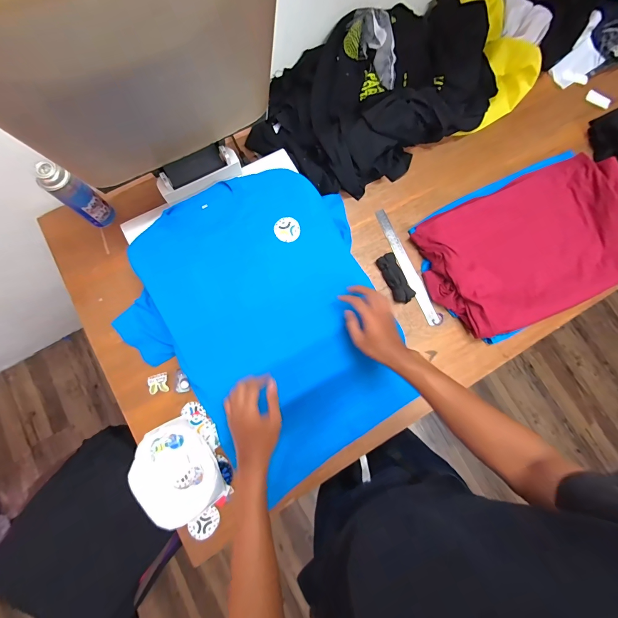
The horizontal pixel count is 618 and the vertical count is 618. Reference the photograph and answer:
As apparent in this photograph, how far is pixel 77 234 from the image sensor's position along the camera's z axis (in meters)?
0.746

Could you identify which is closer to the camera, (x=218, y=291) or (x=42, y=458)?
(x=218, y=291)

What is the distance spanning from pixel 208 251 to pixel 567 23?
122.8 cm

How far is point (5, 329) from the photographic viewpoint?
54.17 inches

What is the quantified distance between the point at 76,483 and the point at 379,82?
140.6 cm

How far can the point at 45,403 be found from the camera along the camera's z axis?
1.408m

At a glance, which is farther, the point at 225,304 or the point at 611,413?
the point at 611,413

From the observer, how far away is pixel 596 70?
0.879m

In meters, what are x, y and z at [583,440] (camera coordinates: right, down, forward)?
(1.363, 0.651, 1.498)

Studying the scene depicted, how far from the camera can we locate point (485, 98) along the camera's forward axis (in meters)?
0.795

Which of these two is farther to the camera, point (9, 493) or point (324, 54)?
point (9, 493)

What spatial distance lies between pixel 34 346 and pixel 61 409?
344 mm

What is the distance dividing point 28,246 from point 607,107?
86.08 inches

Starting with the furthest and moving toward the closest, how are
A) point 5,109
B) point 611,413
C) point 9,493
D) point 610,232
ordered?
point 611,413 → point 9,493 → point 610,232 → point 5,109

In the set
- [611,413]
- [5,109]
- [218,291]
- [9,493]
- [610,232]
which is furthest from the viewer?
[611,413]

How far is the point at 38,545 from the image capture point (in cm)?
86.5

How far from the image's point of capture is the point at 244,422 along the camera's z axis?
19.42 inches

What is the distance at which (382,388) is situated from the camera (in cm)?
70.7

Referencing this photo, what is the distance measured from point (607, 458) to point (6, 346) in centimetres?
293.2

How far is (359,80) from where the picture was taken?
0.741 meters

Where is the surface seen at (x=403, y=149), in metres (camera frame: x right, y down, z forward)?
(0.256, -0.434, 0.820)

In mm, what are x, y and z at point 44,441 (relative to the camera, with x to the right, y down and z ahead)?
(-1203, 601, 1374)

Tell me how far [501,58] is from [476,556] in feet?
3.581
